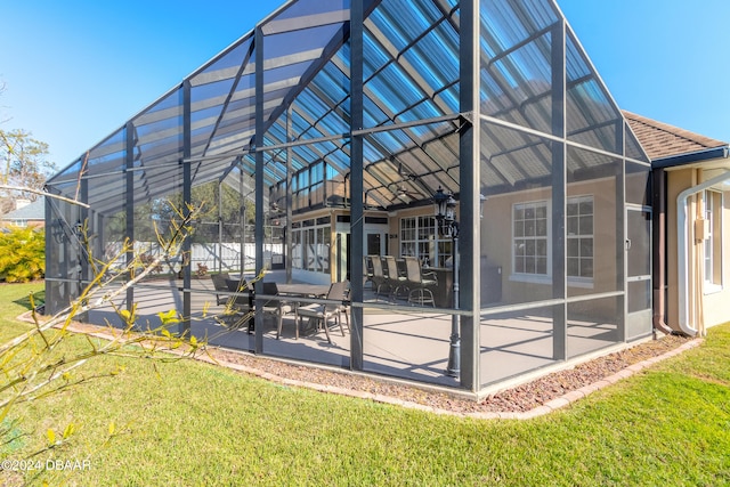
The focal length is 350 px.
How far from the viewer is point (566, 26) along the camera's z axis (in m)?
4.75

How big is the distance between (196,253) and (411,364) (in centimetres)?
579

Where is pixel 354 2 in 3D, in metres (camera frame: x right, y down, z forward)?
(-0.13, -2.98, 4.39)

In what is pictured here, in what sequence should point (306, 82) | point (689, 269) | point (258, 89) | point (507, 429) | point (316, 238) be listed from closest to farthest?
1. point (507, 429)
2. point (258, 89)
3. point (689, 269)
4. point (306, 82)
5. point (316, 238)

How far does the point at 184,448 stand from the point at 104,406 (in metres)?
1.45

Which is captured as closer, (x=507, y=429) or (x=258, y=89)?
(x=507, y=429)

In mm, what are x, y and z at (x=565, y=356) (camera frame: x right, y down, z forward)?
(2612, 1473, 4617)

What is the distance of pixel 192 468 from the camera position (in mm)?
2689

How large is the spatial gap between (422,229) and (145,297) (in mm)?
7928

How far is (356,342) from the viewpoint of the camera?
4395 millimetres

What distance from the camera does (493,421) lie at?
10.9 feet

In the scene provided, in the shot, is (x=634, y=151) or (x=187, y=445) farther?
(x=634, y=151)

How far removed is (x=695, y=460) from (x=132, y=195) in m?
8.42

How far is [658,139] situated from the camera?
6676mm

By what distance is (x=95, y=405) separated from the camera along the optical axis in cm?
372

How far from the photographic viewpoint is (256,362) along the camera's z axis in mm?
4980

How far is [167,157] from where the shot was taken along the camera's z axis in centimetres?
677

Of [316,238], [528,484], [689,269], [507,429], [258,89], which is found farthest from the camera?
[316,238]

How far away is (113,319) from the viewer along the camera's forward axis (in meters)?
7.64

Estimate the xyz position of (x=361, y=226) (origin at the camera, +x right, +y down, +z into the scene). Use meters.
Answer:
(-0.05, -0.21, 4.41)

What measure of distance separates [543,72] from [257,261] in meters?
4.76

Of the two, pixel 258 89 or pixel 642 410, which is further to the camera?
pixel 258 89

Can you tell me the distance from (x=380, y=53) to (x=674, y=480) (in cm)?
677
